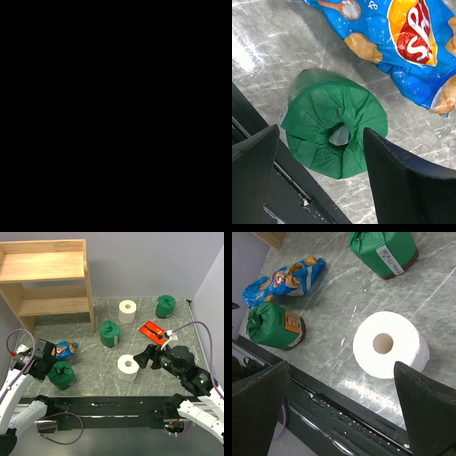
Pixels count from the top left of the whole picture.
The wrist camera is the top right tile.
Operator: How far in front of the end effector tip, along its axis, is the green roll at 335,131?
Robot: Close to 2.6 cm.
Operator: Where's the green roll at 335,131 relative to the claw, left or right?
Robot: I'm going with right.
